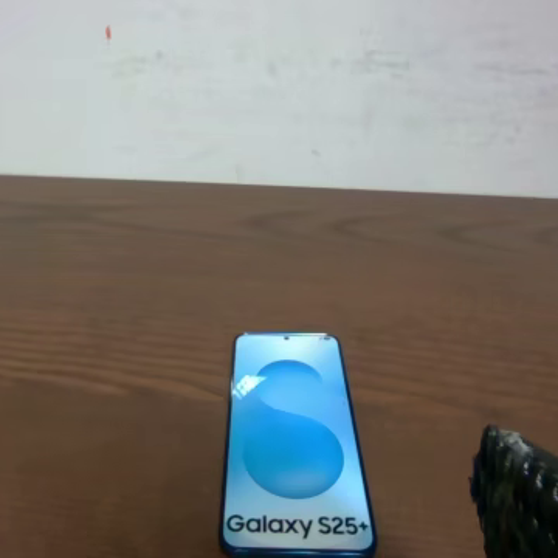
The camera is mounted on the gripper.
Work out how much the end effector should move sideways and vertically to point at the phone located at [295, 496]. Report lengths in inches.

1.1 inches right; 5.4 inches down.

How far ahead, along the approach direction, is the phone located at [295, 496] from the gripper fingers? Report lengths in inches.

4.3 inches.

